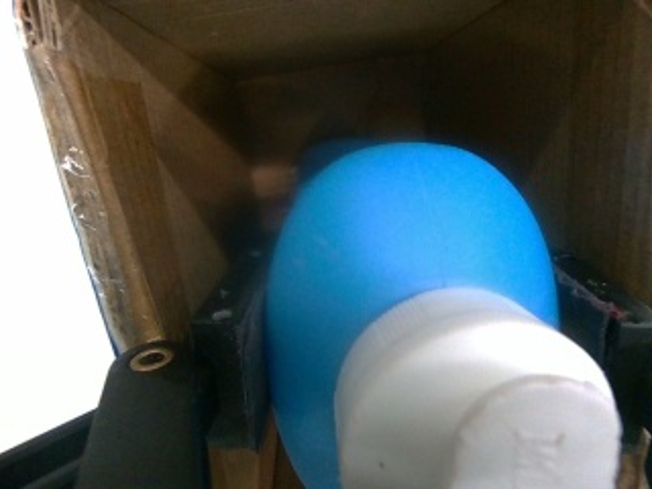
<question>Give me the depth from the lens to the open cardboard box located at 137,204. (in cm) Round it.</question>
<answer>8 cm.</answer>
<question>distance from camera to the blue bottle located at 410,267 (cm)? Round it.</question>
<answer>7 cm.</answer>
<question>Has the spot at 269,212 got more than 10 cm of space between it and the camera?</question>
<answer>Yes.</answer>
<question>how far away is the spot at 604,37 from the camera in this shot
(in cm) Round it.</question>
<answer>8 cm.</answer>
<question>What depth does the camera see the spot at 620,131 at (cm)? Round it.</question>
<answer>8 cm.</answer>
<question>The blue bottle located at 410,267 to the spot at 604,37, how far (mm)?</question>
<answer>64 mm.</answer>
